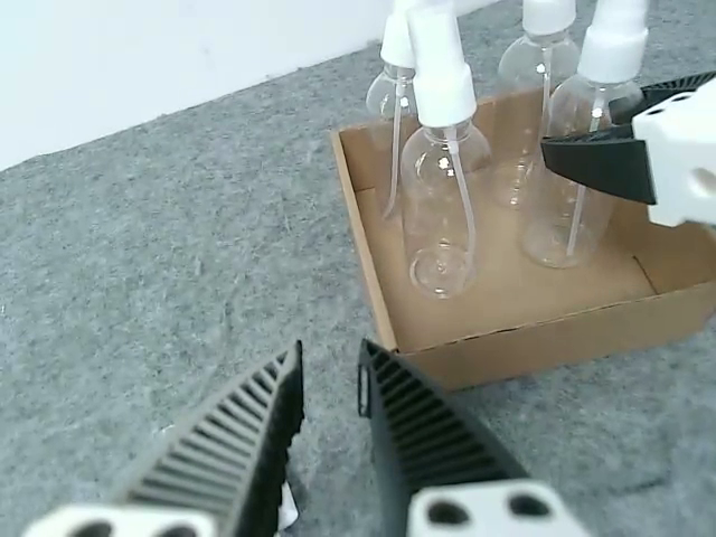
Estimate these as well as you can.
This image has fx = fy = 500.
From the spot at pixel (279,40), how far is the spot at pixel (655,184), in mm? Approximately 368 millimeters
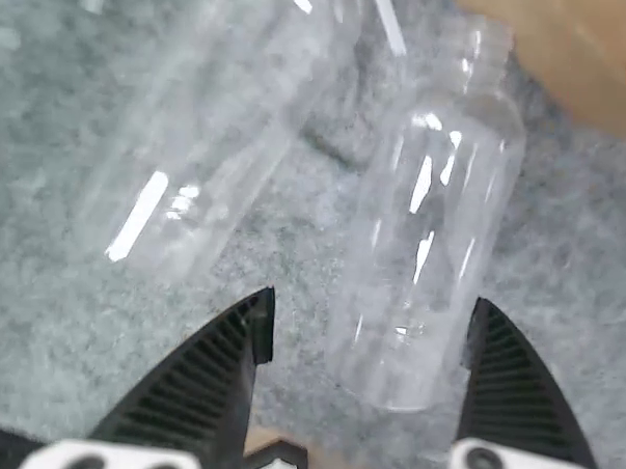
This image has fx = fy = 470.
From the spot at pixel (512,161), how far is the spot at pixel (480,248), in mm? Approximately 32 millimeters
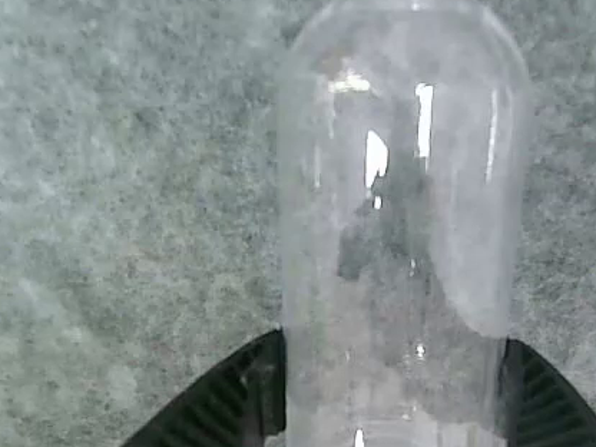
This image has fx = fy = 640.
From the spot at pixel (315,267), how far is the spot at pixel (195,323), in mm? Approximately 40 millimeters
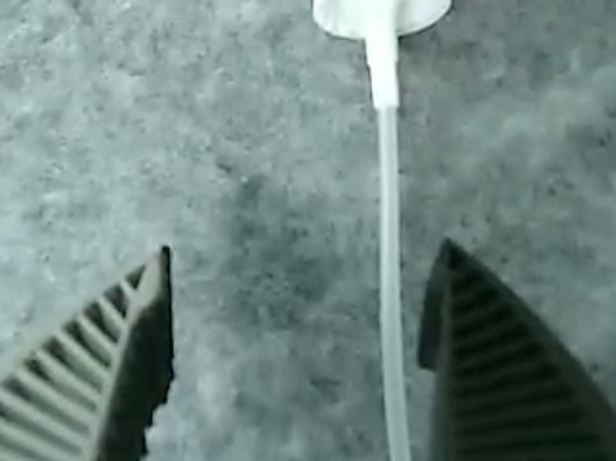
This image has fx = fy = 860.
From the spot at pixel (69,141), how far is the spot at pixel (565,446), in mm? Approximately 106 millimeters
